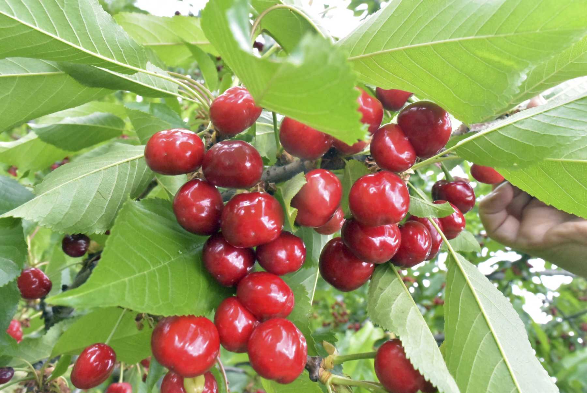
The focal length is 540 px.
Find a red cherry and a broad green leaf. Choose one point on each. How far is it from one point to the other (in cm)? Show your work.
Red cherry: pixel (185, 344), depth ≈ 20.1 cm
Broad green leaf: pixel (148, 268), depth ≈ 19.7 cm
Offset in the image plane ≈ 3.2 cm
Depth offset = 20.1 − 19.7 = 0.4 cm
Straight-line distance = √(offset in the image plane² + depth offset²) = √(3.2² + 0.4²) = 3.2 cm
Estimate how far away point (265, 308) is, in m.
0.216
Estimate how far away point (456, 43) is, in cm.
20.6
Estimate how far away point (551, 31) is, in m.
0.190
